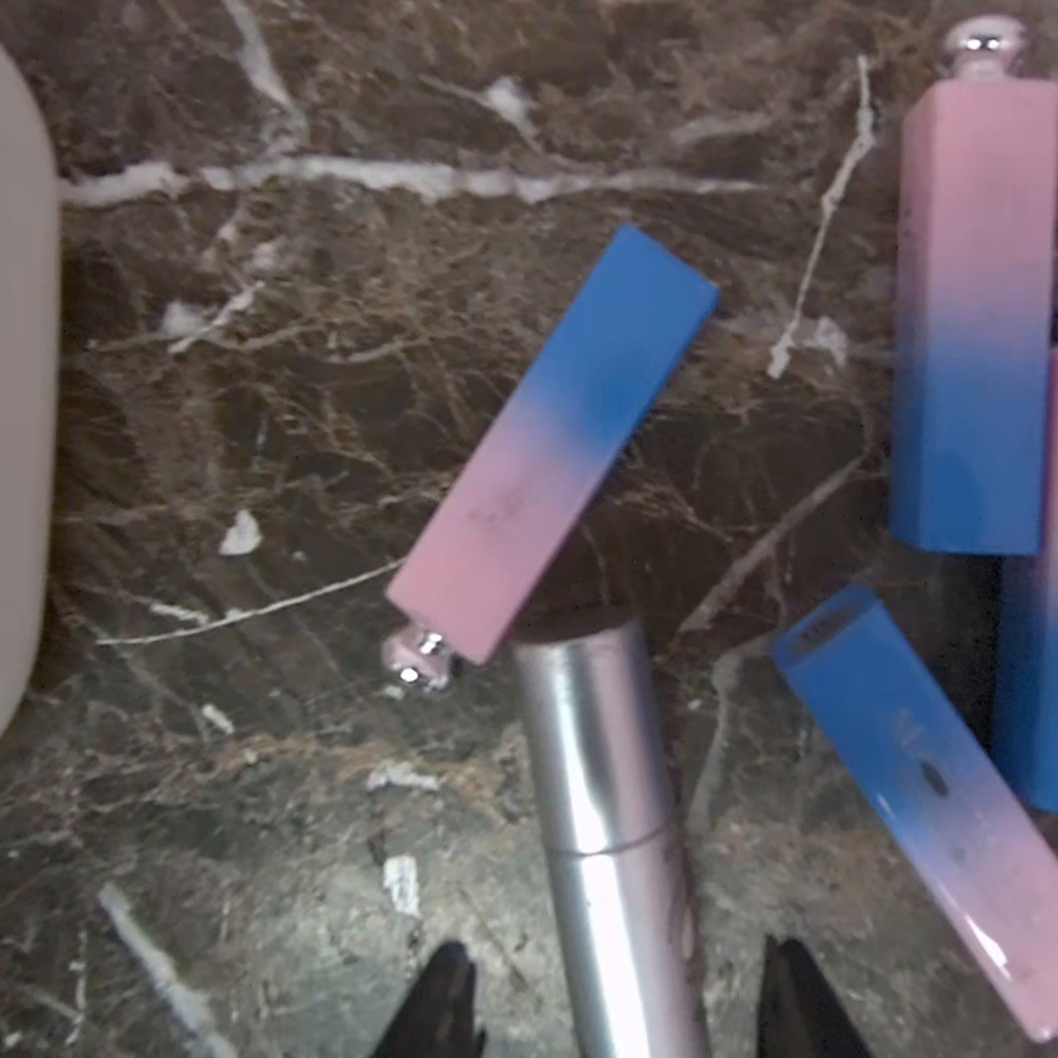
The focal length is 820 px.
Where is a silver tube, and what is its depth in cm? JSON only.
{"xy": [593, 739], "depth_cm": 13.2}
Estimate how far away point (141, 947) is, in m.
0.157
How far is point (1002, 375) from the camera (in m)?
0.129
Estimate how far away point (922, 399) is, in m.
0.131
